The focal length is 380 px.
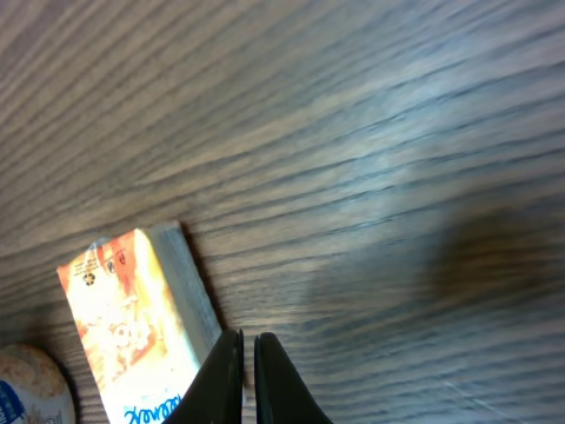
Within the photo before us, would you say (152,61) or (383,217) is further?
(152,61)

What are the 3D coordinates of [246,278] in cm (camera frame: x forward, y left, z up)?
(14.5, 1.4, -2.5)

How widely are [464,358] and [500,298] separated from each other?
22 mm

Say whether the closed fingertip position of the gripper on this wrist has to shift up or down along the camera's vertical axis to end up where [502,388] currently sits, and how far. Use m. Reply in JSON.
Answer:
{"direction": "down", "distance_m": 0.018}

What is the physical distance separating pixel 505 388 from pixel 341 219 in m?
0.07

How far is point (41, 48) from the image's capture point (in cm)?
17.7

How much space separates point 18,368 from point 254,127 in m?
0.16

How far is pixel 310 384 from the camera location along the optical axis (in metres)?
0.14

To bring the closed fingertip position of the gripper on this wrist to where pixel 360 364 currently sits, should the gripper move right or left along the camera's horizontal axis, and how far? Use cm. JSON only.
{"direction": "right", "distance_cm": 3.4}

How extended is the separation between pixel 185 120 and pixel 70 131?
2.60 inches

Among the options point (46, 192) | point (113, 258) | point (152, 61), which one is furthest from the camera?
point (46, 192)

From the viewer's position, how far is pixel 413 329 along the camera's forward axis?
12.5cm

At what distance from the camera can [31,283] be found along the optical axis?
0.19 meters

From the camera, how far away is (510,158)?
11.3 cm

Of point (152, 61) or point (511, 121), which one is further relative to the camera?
point (152, 61)

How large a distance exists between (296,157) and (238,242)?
0.04m

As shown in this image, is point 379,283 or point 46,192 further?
point 46,192

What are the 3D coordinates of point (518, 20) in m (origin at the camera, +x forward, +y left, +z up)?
(0.110, -0.065, 0.053)

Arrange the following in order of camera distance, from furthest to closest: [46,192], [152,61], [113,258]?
[46,192], [152,61], [113,258]

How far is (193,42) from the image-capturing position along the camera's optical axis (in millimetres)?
146

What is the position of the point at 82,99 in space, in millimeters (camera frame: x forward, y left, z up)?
(169, 93, 52)

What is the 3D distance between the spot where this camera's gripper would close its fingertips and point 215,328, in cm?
5.4

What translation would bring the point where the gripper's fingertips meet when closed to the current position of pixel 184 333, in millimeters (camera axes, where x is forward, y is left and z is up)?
(31, 25, -6)

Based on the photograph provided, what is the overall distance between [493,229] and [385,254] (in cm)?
3.2

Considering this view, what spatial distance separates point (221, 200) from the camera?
0.15 meters

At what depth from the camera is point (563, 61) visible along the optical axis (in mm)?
107

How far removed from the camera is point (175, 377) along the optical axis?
126 mm
